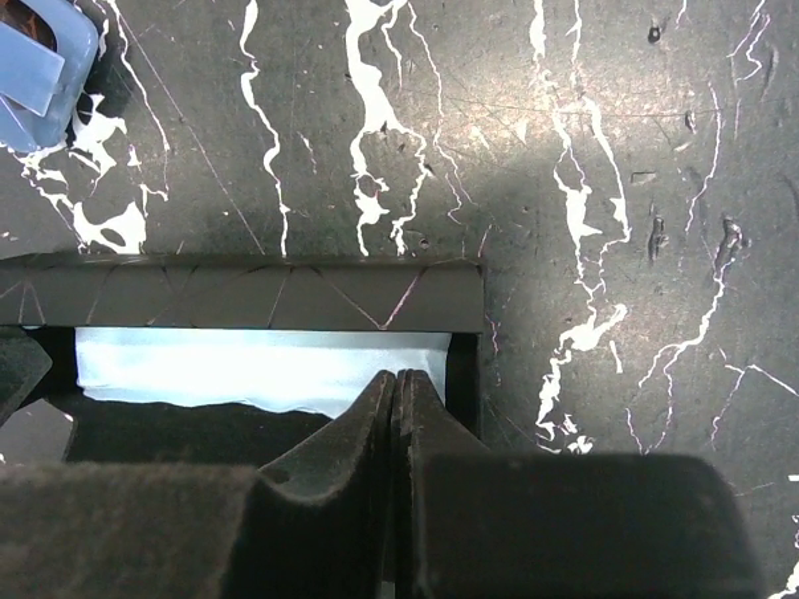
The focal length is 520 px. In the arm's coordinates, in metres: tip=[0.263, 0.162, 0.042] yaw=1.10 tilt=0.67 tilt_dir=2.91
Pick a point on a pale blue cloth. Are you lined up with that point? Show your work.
Pale blue cloth: at (278, 371)
Where the gripper would land if lowered vertically: (409, 358)
Offset right in the image ≈ -0.045 m
Offset up in the image ≈ -0.007 m
Image right, in the arm's axes = (cos(yaw), sin(yaw)) = (cos(1.10), sin(1.10)) = (0.454, 0.891)
Image up, in the arm's axes = (-sin(yaw), cos(yaw)) = (-0.891, 0.454)
Move = offset right · image right + offset up · image up = -0.045 · (0.454, 0.891) + (-0.007) · (-0.891, 0.454) = (-0.014, -0.043) m
Target = tip + move = (0.263, 0.162) + (-0.014, -0.043) = (0.249, 0.119) m
Length of the move = √((-0.014)² + (-0.043)²) = 0.045 m
Lined up (within 0.02 m)? 0.045 ≥ 0.02, so no
